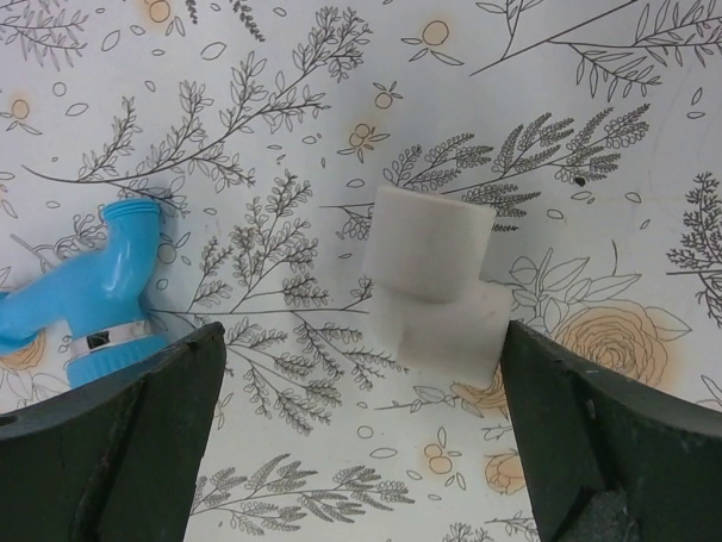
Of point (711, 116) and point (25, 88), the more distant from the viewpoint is point (25, 88).
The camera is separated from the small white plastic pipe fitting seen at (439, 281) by 14.1 centimeters.
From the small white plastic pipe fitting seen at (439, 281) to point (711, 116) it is 10.0 centimeters.
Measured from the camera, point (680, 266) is 15.1 centimeters away.
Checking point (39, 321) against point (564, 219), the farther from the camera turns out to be point (39, 321).
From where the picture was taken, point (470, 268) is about 14.1 centimeters away.
